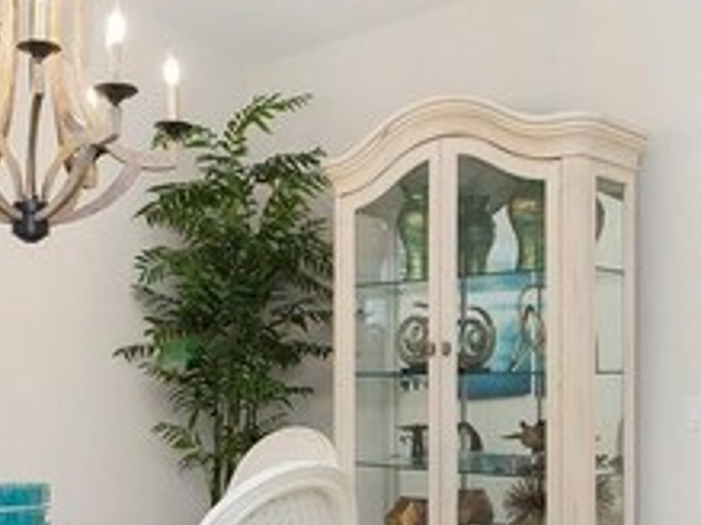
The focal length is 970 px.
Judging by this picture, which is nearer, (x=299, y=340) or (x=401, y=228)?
(x=401, y=228)

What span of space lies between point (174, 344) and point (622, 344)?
169 cm

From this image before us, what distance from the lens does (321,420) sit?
4229 millimetres

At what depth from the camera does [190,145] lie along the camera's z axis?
13.3 feet

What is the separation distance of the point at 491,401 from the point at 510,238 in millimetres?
537

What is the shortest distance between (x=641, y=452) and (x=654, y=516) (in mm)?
215

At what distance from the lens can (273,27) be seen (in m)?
4.27

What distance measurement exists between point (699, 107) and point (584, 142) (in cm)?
48

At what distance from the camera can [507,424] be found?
10.3 ft

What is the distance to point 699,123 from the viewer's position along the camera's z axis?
321cm

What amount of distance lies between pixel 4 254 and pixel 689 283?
2446mm

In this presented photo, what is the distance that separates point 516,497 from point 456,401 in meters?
0.37

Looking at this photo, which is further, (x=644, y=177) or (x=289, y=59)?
(x=289, y=59)

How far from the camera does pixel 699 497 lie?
3048 millimetres

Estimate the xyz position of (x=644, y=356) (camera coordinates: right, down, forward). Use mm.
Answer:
(983, 322, 3231)

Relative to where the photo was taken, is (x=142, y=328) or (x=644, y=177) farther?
(x=142, y=328)

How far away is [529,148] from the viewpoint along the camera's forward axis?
10.1 feet

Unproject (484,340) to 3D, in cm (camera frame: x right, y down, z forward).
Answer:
(44, 27, 320)

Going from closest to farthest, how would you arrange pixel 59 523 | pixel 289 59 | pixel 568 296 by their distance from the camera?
pixel 568 296 < pixel 59 523 < pixel 289 59

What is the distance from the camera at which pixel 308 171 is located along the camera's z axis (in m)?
4.07

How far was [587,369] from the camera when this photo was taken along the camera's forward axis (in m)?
2.99

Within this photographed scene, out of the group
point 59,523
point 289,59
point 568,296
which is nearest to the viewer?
point 568,296

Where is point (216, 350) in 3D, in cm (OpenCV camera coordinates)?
(-54, 36, 385)
